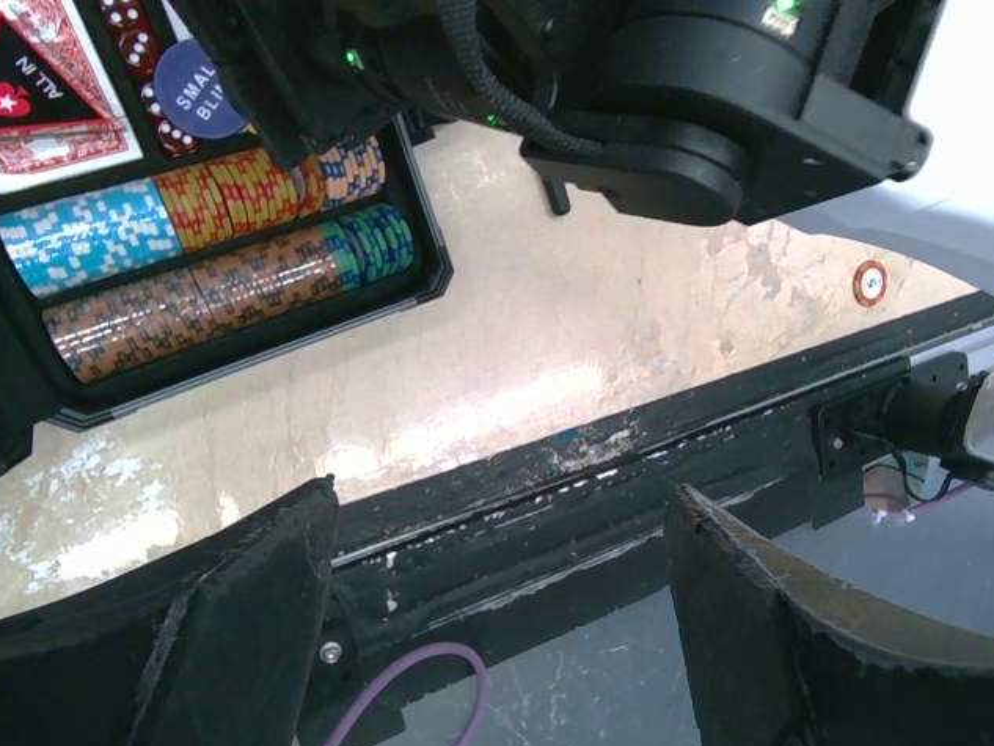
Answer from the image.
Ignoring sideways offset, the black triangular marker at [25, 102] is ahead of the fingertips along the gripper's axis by 0.22 m.
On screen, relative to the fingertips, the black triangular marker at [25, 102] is higher.
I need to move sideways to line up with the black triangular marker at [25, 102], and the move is 0.22 m left.
